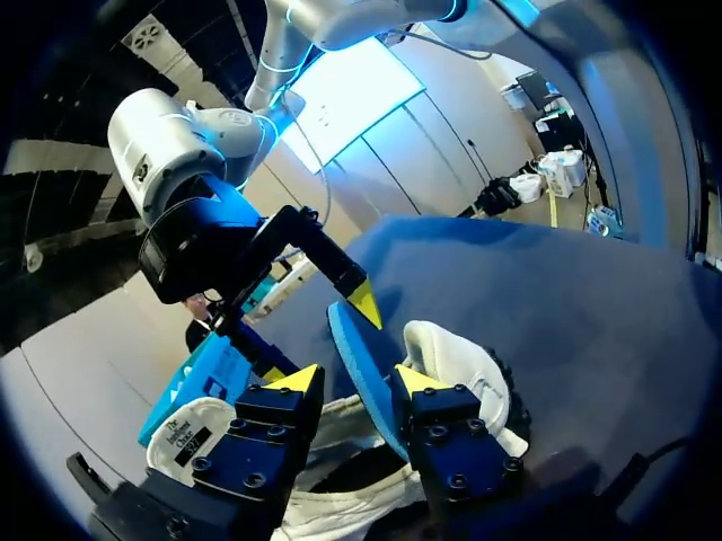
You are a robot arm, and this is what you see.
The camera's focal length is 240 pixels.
What is the true 3D distance from the surface at [253, 315] to the surface at [498, 335], in cm? A rough figure will do. Write numbers in words.
Answer: One hundred ninety-two centimetres
What is the true 3D distance from the surface at [401, 257] to the surface at [490, 122], in cm? A rough figure will do. Write numbers in words.
Answer: Two hundred thirty-six centimetres
What is the true 3D distance from the surface at [292, 163] to the surface at [489, 176], in cm? A rough figure will do. Write numbers in words.
Answer: One hundred ninety-two centimetres
What depth would a depth sensor at the camera report for the surface at [490, 122], in cm? A rough figure will do. Write numbers in words.
Answer: One hundred seventy-nine centimetres
In this picture, how far from the camera is the surface at [489, 176], in cm? A rough figure will do. Write numbers in words.
Answer: Two hundred three centimetres
Tell me how much more distant the surface at [253, 315] is than the surface at [447, 239]. (Unit: cm) A rough figure will do. Write numbers in words.
Answer: One hundred thirty-seven centimetres
Going by depth from the camera, is the surface at [498, 335] the nearer one relative to the surface at [401, 257]?
Answer: Yes
